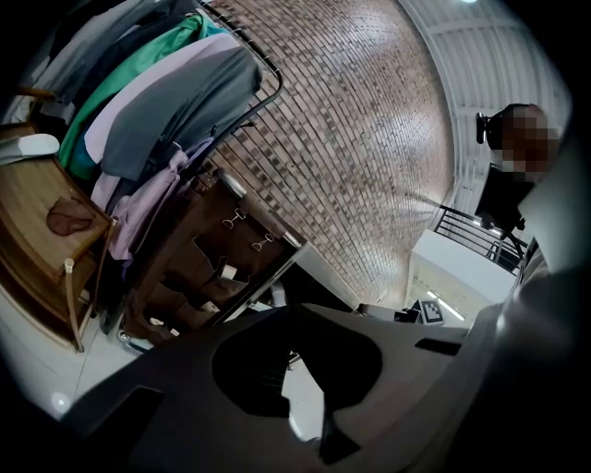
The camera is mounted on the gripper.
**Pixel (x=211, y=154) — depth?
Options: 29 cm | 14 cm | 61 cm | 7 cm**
61 cm

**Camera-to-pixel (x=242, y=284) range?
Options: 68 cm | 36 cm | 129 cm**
36 cm

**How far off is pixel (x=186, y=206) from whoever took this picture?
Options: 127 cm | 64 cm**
64 cm

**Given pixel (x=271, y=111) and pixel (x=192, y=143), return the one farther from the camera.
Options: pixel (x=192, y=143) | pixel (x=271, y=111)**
pixel (x=271, y=111)

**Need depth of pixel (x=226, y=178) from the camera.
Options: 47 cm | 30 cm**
30 cm

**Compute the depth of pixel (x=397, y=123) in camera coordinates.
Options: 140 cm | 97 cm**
97 cm

